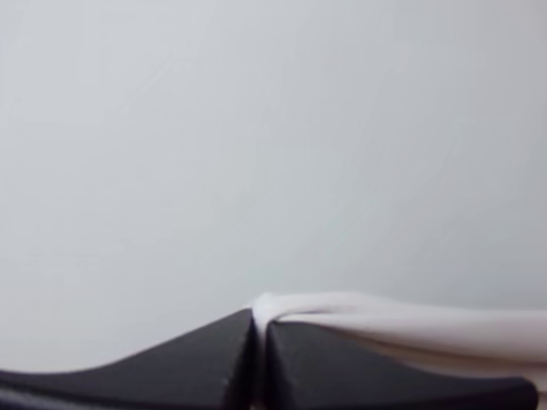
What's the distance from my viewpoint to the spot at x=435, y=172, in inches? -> approx. 18.0 inches
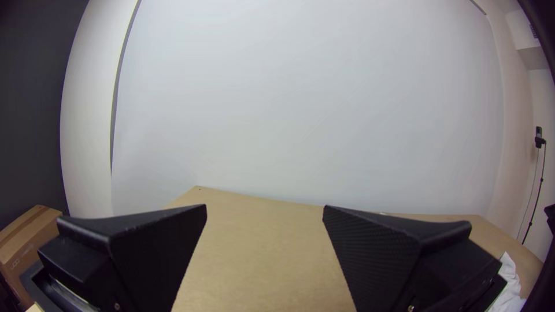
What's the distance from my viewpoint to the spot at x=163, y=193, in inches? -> approx. 24.3 inches
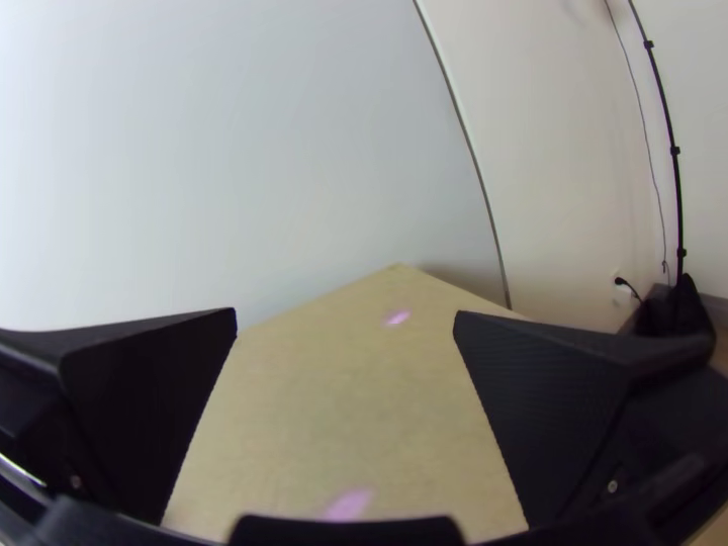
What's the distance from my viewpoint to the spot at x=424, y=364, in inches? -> approx. 12.7 inches
